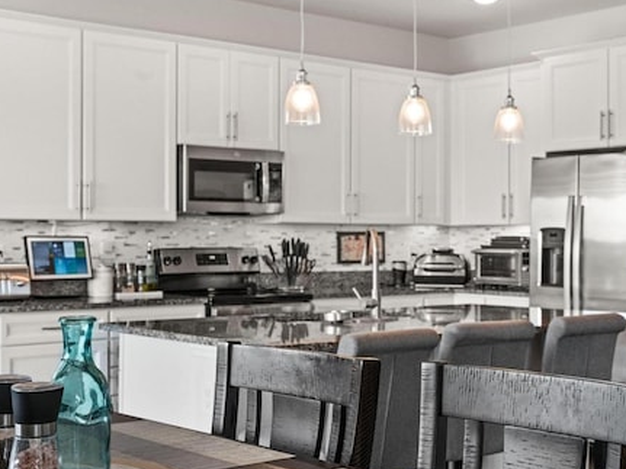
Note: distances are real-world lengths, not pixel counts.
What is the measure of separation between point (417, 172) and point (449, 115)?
0.51m

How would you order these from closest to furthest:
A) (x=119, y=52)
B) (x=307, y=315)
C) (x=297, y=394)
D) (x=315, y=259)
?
(x=297, y=394) → (x=307, y=315) → (x=119, y=52) → (x=315, y=259)

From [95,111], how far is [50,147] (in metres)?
0.34

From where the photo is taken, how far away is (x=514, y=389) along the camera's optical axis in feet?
5.70

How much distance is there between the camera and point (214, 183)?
621cm

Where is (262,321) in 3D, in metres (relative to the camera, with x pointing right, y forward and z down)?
(-0.21, 4.23, 0.36)

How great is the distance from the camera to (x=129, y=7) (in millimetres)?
6268

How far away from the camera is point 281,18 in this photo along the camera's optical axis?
275 inches

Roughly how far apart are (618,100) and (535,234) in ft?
3.14

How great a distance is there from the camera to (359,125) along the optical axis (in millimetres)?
6943

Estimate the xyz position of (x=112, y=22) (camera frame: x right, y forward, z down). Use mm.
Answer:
(-1197, 6188, -1267)

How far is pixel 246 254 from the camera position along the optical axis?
259 inches

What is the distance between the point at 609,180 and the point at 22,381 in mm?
4901

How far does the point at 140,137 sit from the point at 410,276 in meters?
2.52

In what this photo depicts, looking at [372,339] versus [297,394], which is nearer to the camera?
[297,394]

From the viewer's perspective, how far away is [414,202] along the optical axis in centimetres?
727

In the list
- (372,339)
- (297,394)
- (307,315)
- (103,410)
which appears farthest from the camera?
(307,315)

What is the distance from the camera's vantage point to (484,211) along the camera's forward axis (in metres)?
7.24

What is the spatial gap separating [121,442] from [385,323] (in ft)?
7.43

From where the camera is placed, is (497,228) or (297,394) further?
(497,228)

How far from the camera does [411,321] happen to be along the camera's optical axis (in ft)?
13.7

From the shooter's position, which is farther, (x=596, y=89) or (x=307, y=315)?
(x=596, y=89)

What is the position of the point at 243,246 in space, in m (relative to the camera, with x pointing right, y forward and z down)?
(-0.46, 6.75, 0.08)
